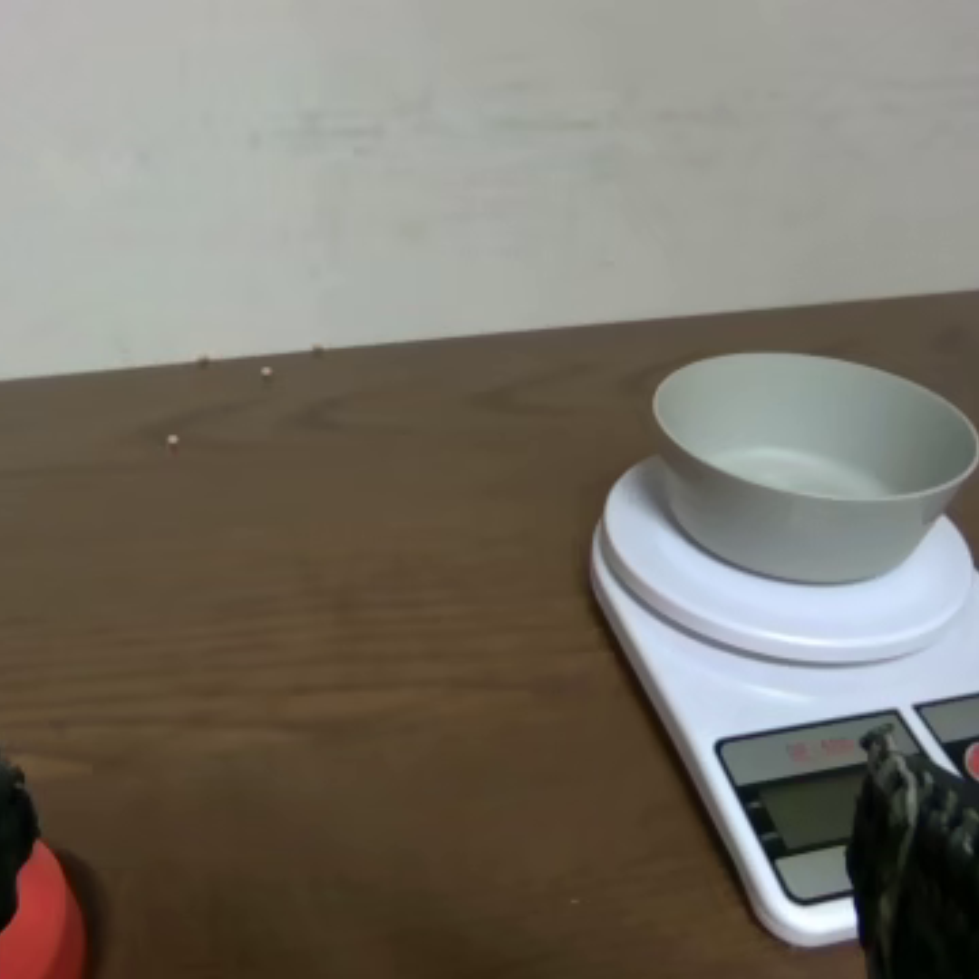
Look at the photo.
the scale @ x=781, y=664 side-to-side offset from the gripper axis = Right 12 centimeters.
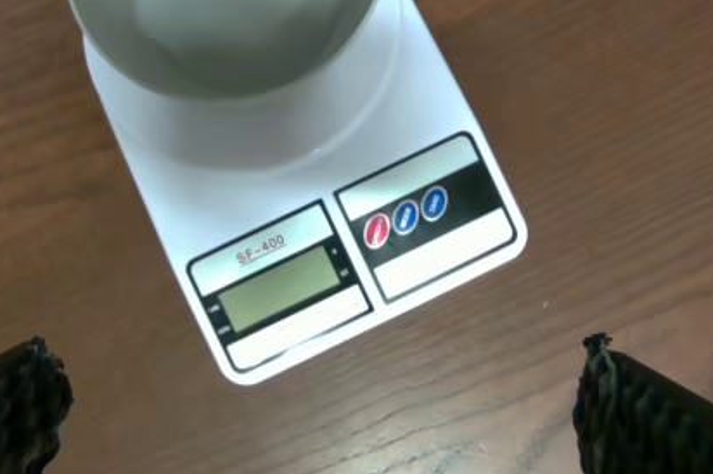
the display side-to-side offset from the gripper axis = Left 1 centimeter.
